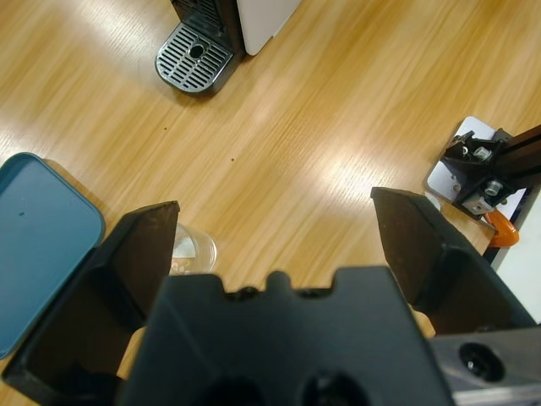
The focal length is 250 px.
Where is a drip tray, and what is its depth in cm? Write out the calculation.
Pixel: (192, 63)
Opposite edges: (163, 45), (223, 82)
Apparent span = sqrt((223 - 163)^2 + (82 - 45)^2) = 70 px
Real span ≈ 8.7 cm
Depth = focal length * real span / apparent span = 250 * 8.7 / 70 = 31.1 cm
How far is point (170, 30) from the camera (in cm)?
33.9
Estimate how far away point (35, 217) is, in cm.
31.5
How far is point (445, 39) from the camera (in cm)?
33.1
